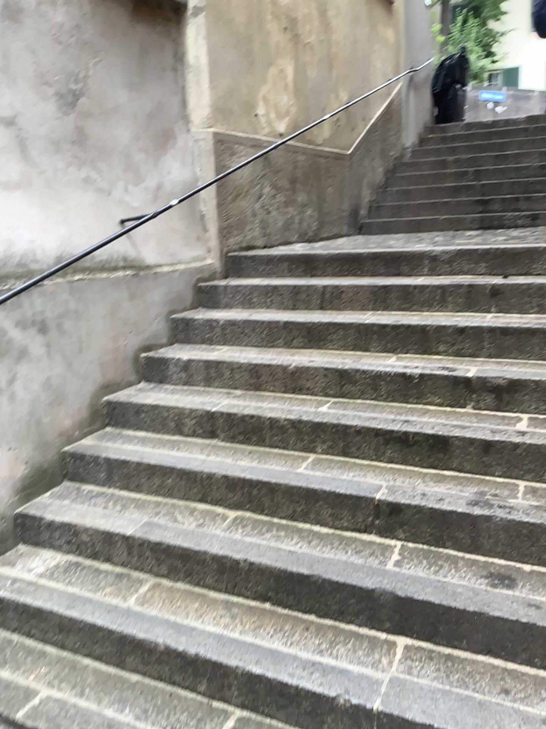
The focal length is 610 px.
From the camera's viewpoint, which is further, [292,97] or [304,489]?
[292,97]

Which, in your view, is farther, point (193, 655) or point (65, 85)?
point (65, 85)

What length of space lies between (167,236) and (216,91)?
3.52 feet

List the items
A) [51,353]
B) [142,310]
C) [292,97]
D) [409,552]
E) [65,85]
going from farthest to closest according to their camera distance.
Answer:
[292,97]
[142,310]
[65,85]
[51,353]
[409,552]

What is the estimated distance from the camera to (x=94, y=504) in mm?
2607

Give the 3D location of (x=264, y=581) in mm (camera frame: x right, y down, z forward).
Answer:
(-26, 777, 2105)

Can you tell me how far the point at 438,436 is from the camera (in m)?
2.40

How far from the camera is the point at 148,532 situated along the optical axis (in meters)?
2.35

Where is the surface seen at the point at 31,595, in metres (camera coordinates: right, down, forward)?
(-0.90, 0.89, 2.27)

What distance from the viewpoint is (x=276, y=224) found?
4633 mm

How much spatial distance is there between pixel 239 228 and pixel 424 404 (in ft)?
6.97

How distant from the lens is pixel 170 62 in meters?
3.71

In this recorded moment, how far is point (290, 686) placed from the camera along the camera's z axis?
1.77 meters

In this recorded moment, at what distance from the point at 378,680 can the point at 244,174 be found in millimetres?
3316

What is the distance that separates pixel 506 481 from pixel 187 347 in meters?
1.76

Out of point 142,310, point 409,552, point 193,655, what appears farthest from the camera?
point 142,310

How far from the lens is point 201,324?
351cm

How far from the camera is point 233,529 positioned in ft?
7.66

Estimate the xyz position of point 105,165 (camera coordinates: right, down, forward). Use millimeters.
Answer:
(-886, -1016, 3229)

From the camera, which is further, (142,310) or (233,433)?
(142,310)

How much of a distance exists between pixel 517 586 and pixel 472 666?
11.4 inches

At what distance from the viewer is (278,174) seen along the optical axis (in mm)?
4590

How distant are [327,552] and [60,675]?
1.00m
